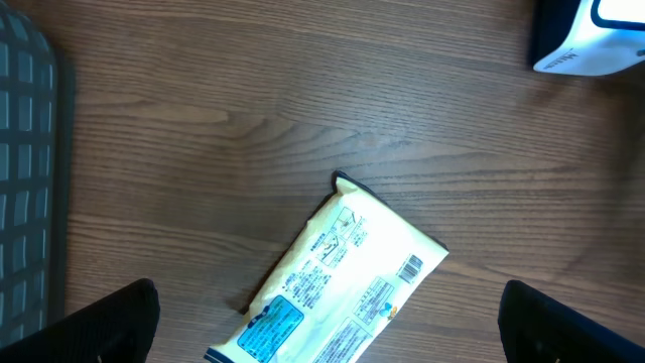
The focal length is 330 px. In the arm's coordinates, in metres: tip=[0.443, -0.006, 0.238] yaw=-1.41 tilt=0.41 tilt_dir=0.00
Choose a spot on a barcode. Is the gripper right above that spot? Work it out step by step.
Barcode: at (410, 270)
Spot straight below the gripper: (306, 202)
Offset right in the image ≈ 0.098 m
Offset up in the image ≈ -0.059 m
Image right, in the arm's axes = (cos(yaw), sin(yaw)) = (cos(-1.41), sin(-1.41)) = (0.160, -0.987)
Image up, in the arm's axes = (-sin(yaw), cos(yaw)) = (0.987, 0.160)
Move = offset right * image right + offset up * image up = 0.098 * (0.160, -0.987) + (-0.059) * (0.987, 0.160) = (-0.043, -0.106) m
Goal = tip + move = (0.443, -0.006) + (-0.043, -0.106) = (0.400, -0.112) m
Length of the move = sqrt((-0.043)^2 + (-0.106)^2) = 0.114 m
Lined up (within 0.02 m)? 0.114 >= 0.02, so no
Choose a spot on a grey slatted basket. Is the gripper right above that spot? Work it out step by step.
Grey slatted basket: at (36, 71)
Spot straight below the gripper: (306, 202)
Offset right in the image ≈ -0.213 m
Offset up in the image ≈ 0.110 m
Image right, in the arm's axes = (cos(yaw), sin(yaw)) = (cos(-1.41), sin(-1.41)) = (0.160, -0.987)
Image up, in the arm's axes = (-sin(yaw), cos(yaw)) = (0.987, 0.160)
Move = offset right * image right + offset up * image up = -0.213 * (0.160, -0.987) + 0.110 * (0.987, 0.160) = (0.074, 0.228) m
Goal = tip + move = (0.443, -0.006) + (0.074, 0.228) = (0.517, 0.222) m
Length of the move = sqrt(0.074^2 + 0.228^2) = 0.240 m
Lined up (within 0.02 m)? 0.240 >= 0.02, so no
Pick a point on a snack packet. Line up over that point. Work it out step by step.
Snack packet: at (359, 260)
Spot straight below the gripper: (306, 202)
Offset right in the image ≈ 0.051 m
Offset up in the image ≈ -0.054 m
Image right, in the arm's axes = (cos(yaw), sin(yaw)) = (cos(-1.41), sin(-1.41)) = (0.160, -0.987)
Image up, in the arm's axes = (-sin(yaw), cos(yaw)) = (0.987, 0.160)
Move = offset right * image right + offset up * image up = 0.051 * (0.160, -0.987) + (-0.054) * (0.987, 0.160) = (-0.045, -0.059) m
Goal = tip + move = (0.443, -0.006) + (-0.045, -0.059) = (0.398, -0.065) m
Length of the move = sqrt((-0.045)^2 + (-0.059)^2) = 0.074 m
Lined up before the move (within 0.02 m)? 0.074 >= 0.02, so no
